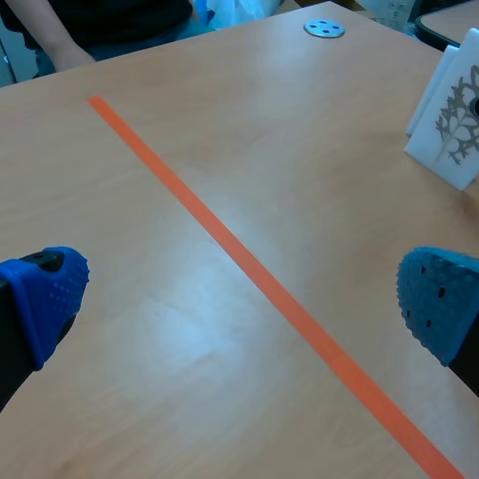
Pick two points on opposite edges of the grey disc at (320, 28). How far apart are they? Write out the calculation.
True span ≈ 7.8 cm
Edge pixels: (304, 28), (344, 28)
Apparent span = 344 − 304 = 40 px
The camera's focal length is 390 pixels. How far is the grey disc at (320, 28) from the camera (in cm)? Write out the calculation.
Depth = focal length × true span / apparent span = 390 × 7.8 / 40 = 76.0 cm
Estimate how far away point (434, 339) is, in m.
0.10
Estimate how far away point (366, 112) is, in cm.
56.5
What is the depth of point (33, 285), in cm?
8.9
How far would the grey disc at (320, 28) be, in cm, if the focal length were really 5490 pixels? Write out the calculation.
Depth = focal length × true span / apparent span = 5490 × 7.8 / 40 = 1070.5 cm
